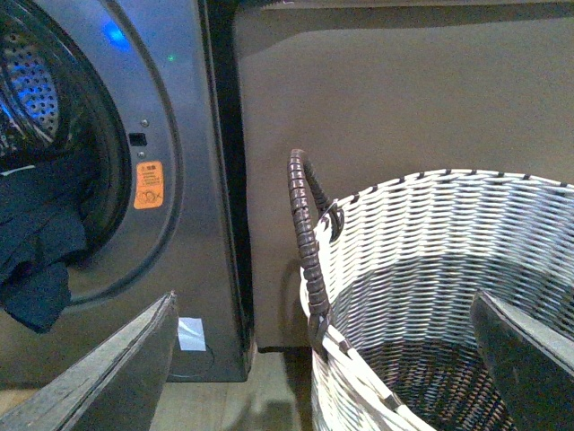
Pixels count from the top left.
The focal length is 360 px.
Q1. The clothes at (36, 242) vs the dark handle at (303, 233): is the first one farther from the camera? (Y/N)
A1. Y.

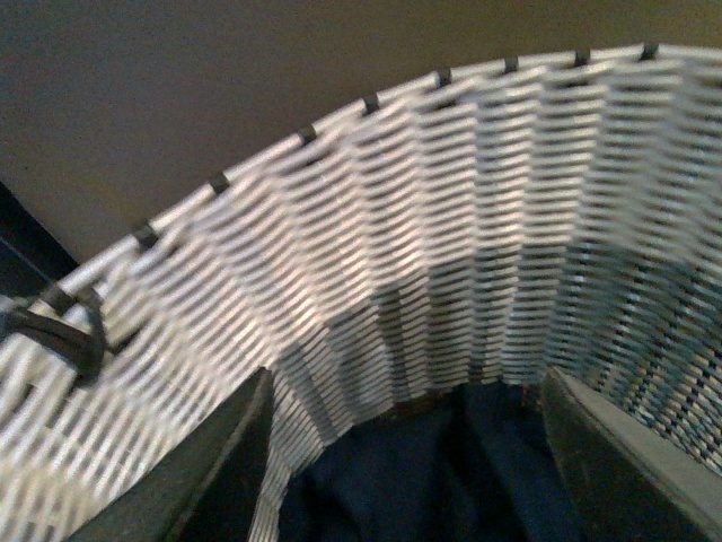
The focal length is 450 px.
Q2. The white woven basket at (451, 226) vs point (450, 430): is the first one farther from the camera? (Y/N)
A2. N.

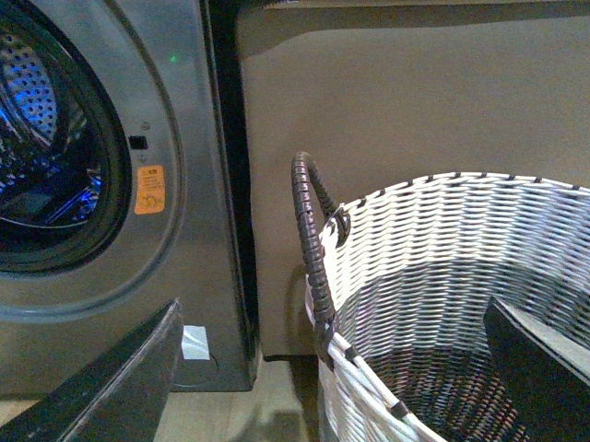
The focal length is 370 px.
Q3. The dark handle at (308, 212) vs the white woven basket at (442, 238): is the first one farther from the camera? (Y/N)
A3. N.

